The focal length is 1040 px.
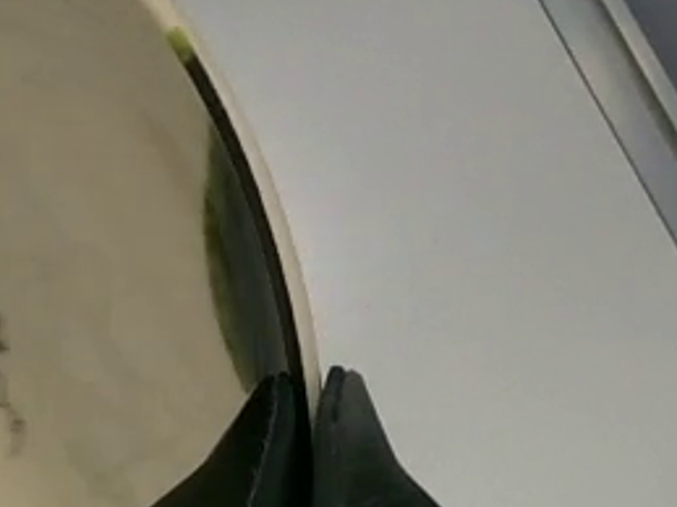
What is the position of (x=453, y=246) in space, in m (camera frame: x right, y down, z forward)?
(0.047, -0.003, 0.419)

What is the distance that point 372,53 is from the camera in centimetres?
43.5

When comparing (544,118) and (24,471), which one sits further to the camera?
(544,118)

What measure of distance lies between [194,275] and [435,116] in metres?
0.275

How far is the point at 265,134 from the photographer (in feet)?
1.357

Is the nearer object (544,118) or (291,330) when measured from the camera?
(291,330)

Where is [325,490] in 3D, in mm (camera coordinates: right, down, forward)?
(-1, 23, 99)

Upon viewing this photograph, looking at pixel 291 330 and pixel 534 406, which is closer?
pixel 291 330

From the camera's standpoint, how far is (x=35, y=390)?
218mm

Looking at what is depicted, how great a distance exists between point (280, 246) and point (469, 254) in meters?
0.291

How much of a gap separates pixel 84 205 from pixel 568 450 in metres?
0.270

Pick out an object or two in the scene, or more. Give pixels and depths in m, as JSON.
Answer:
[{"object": "cream plate", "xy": [32, 309], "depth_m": 0.213}]

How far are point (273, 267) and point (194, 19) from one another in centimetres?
30.4

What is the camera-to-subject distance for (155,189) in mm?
172

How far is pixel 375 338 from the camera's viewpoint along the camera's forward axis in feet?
1.318

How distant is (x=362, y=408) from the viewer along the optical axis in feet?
0.412

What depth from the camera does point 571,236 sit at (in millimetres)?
431

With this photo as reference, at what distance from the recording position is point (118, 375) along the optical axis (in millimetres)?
199
